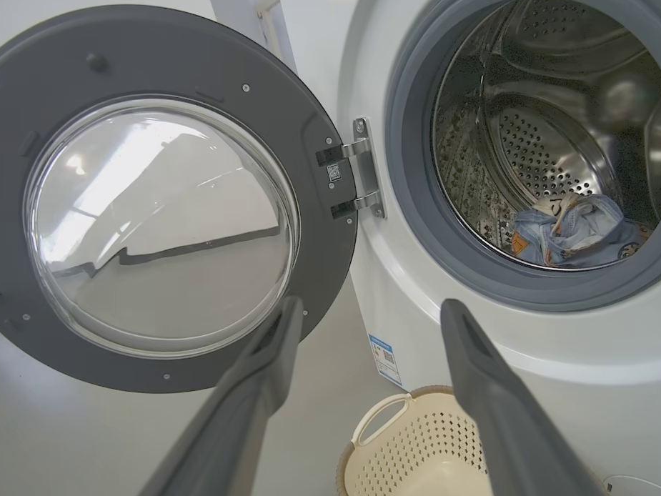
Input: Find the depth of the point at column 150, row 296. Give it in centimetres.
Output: 43.1
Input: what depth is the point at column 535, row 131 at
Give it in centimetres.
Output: 56.7
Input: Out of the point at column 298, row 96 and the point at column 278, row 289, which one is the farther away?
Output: point at column 278, row 289
